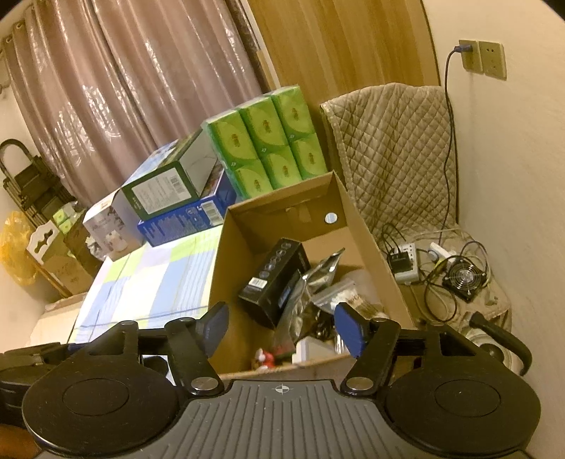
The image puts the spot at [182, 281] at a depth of 58.4 centimeters.
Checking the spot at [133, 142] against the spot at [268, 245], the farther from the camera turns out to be the spot at [133, 142].
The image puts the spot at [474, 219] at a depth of 71.2 centimeters.
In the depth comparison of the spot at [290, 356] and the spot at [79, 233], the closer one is the spot at [290, 356].
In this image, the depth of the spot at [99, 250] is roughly 120.5 centimeters.
